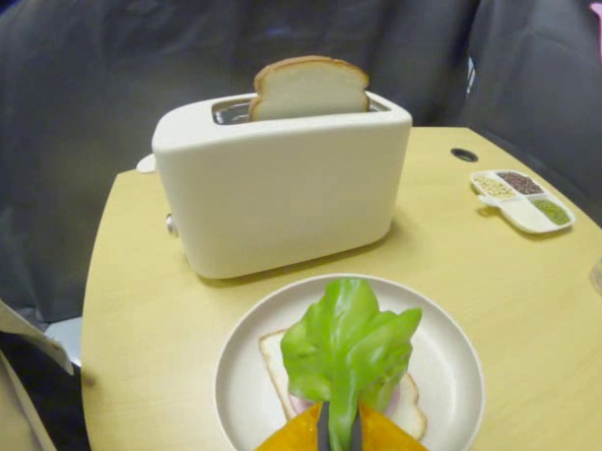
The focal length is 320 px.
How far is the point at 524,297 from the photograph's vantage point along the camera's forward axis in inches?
11.02

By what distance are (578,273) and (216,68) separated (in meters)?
0.789

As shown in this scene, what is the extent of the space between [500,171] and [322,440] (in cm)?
53.0

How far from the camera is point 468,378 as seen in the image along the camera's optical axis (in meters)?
0.189

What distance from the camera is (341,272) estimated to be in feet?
1.036

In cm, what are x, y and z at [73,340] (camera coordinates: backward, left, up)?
(-92.0, 88.3, -42.2)

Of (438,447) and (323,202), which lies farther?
(323,202)

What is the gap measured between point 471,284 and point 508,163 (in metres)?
0.397

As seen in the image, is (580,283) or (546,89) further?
(546,89)

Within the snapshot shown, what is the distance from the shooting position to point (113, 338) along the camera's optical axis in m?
0.255

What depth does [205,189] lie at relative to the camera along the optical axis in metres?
0.222

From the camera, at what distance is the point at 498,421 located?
178 millimetres

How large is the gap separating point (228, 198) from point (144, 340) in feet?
0.544

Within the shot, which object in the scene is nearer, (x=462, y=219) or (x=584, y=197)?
(x=462, y=219)

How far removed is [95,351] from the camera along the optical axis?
0.243 metres

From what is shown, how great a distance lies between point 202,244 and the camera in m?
0.261

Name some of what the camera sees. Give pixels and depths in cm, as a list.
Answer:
- round white plate [446,361]: 21.1 cm
- round wooden table [535,311]: 26.4 cm
- white toaster [278,184]: 23.6 cm

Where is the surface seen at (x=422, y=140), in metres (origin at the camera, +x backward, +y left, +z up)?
(-0.590, -0.229, 0.203)
